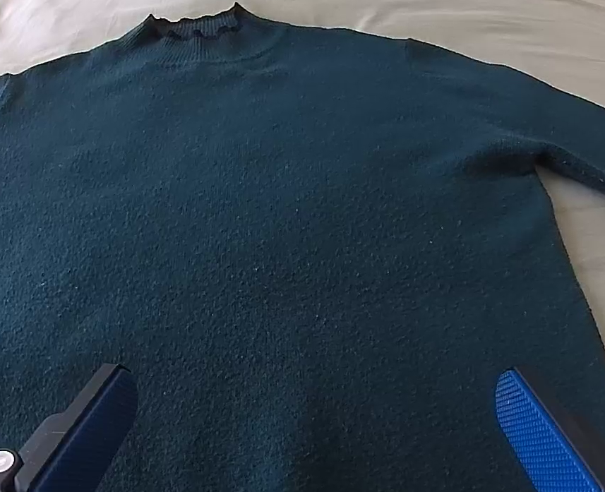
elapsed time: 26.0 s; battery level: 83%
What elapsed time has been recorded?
26.0 s
How far from the camera would you say point (83, 63) is? Tell me briefly.
Somewhere near 36.1 cm.
What's nearer the camera in this picture, the dark green knitted sweater seen at (245, 241) or point (541, 439)? Tell me briefly.
The closer one is point (541, 439).
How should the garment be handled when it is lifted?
Grasp the fabric gently and support its weight so that the knit does not stretch or snag.
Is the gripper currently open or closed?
The gripper is open.
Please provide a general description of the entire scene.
A dark, teal-green knitted garment with a high ribbed collar is spread out on a pale fabric surface. Two gripper fingers with blue textured pads are visible at the lower left and lower right of the view.
